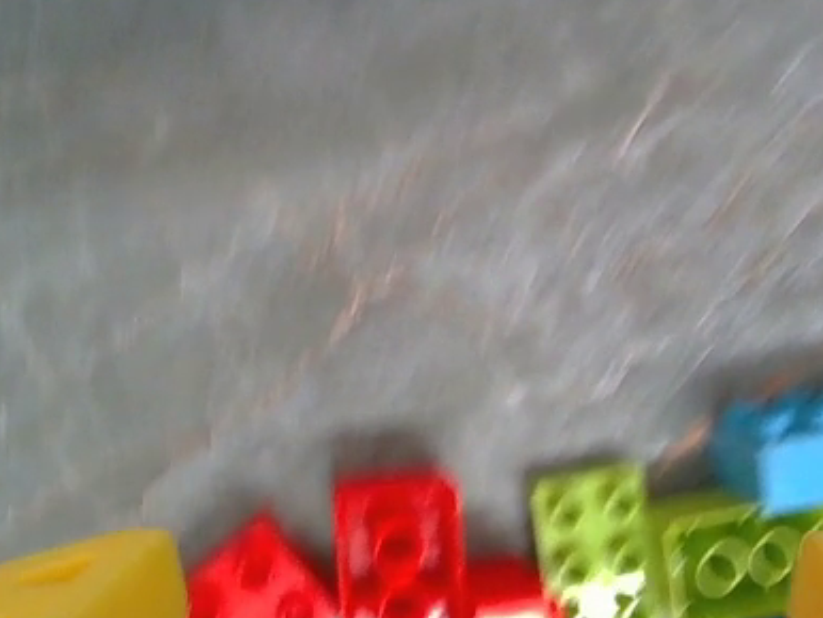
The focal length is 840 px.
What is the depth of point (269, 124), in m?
0.23
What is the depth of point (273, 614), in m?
0.21
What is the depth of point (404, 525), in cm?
21.3
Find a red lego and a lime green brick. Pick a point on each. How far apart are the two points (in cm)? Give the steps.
Red lego: pixel (395, 523), depth ~ 21.3 cm
Lime green brick: pixel (585, 512), depth ~ 23.0 cm
Offset in the image plane ~ 5.1 cm
Depth offset = 23.0 - 21.3 = 1.7 cm
Straight-line distance = sqrt(offset in the image plane**2 + depth offset**2) = sqrt(5.1**2 + 1.7**2) = 5.4 cm
